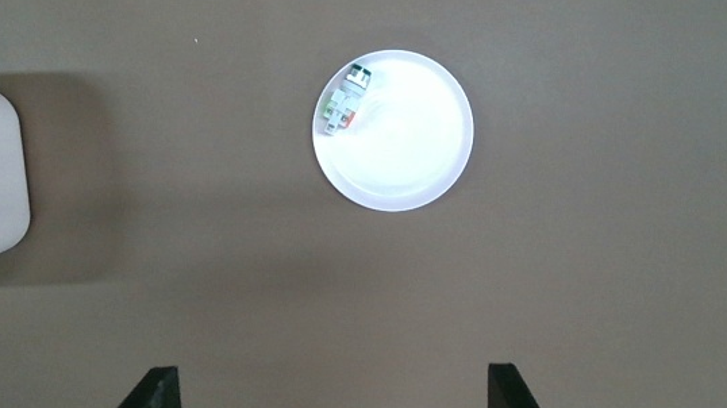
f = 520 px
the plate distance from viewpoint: 61.4 cm.
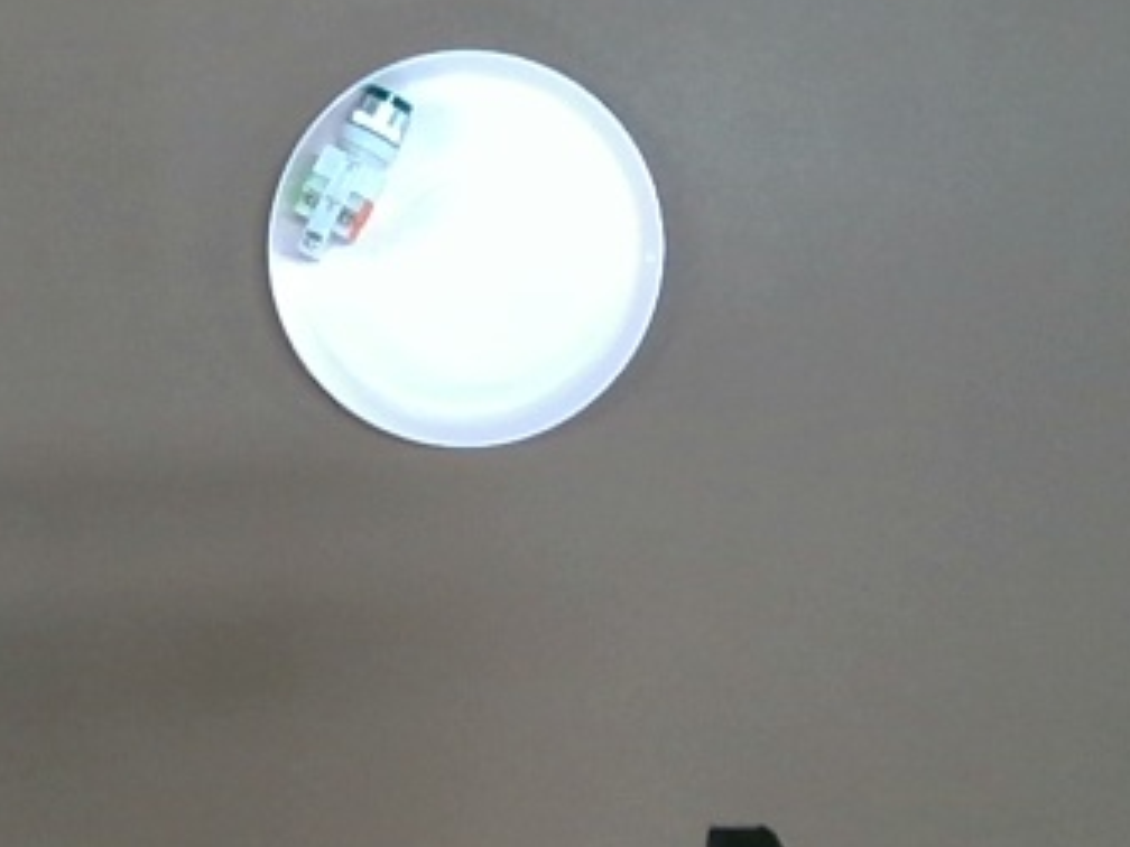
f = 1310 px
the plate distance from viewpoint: 62.0 cm.
